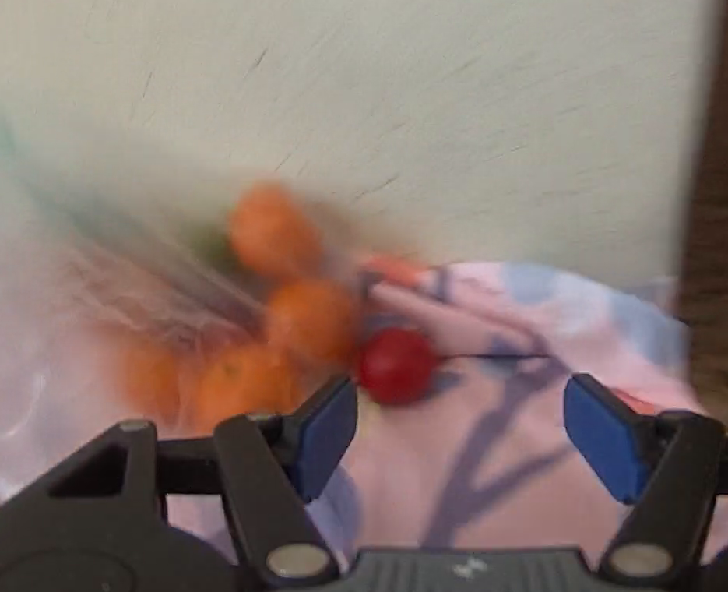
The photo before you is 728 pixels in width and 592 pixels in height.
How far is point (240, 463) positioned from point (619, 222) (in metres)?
0.171

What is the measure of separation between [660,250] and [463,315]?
0.084 meters

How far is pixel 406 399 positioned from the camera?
19.6cm

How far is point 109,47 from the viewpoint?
18.1cm

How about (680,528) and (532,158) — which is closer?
(680,528)

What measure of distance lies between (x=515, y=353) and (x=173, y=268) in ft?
0.414

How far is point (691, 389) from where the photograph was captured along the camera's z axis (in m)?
0.189

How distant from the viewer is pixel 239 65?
181 mm

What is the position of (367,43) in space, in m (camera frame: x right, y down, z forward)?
(-0.001, -0.080, 0.173)

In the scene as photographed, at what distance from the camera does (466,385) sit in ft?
0.676

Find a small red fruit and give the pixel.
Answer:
(395,378)

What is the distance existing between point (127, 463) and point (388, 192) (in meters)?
0.145

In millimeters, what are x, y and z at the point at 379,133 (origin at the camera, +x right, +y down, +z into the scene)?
(4, -55, 193)

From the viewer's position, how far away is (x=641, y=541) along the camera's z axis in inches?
2.38

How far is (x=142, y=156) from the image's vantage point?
0.204 metres

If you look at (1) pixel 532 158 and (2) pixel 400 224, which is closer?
(1) pixel 532 158

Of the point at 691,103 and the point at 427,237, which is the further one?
the point at 427,237

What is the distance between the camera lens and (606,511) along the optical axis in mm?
160
